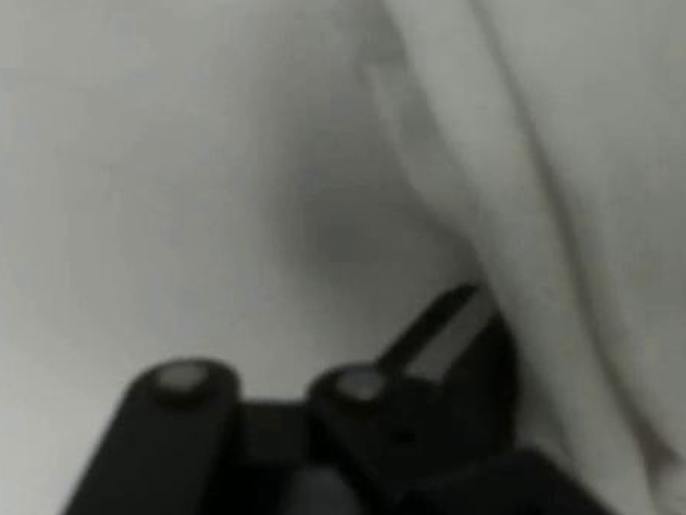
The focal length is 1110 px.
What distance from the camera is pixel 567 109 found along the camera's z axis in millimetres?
133

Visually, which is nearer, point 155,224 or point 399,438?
point 399,438

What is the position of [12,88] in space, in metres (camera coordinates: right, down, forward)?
(-0.044, -0.023, 0.154)

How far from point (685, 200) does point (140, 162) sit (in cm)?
7.4

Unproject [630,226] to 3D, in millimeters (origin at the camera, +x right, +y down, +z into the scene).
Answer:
(37, -4, 138)

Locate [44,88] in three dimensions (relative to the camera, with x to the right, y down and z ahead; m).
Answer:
(-0.040, -0.023, 0.154)

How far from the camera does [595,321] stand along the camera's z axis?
5.61 inches

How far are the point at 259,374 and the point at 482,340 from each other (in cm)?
4.2

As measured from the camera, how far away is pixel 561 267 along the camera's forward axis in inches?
5.47

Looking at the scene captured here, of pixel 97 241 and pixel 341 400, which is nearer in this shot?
pixel 341 400

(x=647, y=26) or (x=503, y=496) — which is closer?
(x=503, y=496)

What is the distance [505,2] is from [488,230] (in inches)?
1.12

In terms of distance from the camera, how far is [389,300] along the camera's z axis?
0.534ft

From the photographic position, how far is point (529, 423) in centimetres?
11.5

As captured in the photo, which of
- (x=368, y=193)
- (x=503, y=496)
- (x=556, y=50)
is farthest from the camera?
(x=368, y=193)

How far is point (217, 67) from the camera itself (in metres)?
0.152

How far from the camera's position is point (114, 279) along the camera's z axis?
16.2 cm

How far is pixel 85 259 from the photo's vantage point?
0.161 m

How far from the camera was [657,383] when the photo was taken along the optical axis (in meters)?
0.143

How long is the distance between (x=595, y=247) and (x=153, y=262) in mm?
63

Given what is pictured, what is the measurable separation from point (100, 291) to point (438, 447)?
69 millimetres

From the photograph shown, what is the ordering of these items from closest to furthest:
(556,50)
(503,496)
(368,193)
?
(503,496) < (556,50) < (368,193)

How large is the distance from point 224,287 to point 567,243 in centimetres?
5.1
